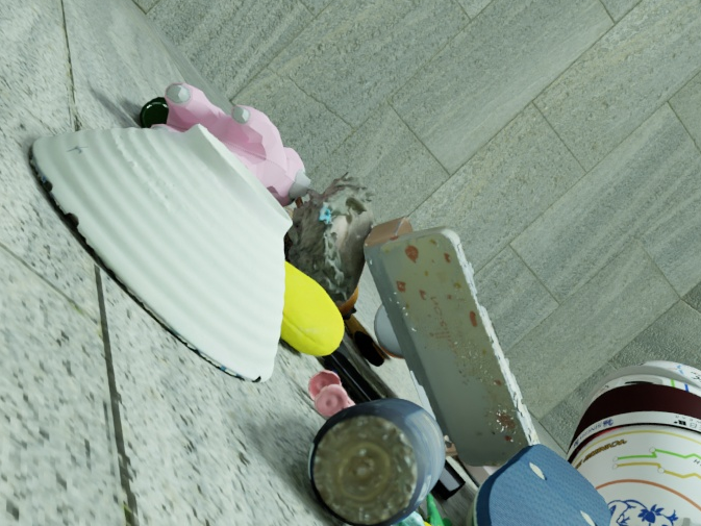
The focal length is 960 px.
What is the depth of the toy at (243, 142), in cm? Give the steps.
Edge pixels: (165, 88), (310, 187)
True size across the line of sight ≈ 15.3 cm
Size in the image = √((310 − 165)² + (187 − 88)²) = 176 px
Distance = focal length × true size / size in the image = 960 × 15.3 / 176 = 83.5 cm
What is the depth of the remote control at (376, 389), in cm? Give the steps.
Edge pixels: (335, 350), (457, 492)
True size across the line of sight ≈ 13.8 cm
Size in the image = √((457 − 335)² + (492 − 350)²) = 187 px
Distance = focal length × true size / size in the image = 960 × 13.8 / 187 = 70.8 cm
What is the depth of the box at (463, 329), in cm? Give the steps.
Edge pixels: (400, 218), (498, 467)
True size across the line of sight ≈ 23.0 cm
Size in the image = √((498 − 400)² + (467 − 218)²) = 268 px
Distance = focal length × true size / size in the image = 960 × 23.0 / 268 = 82.4 cm
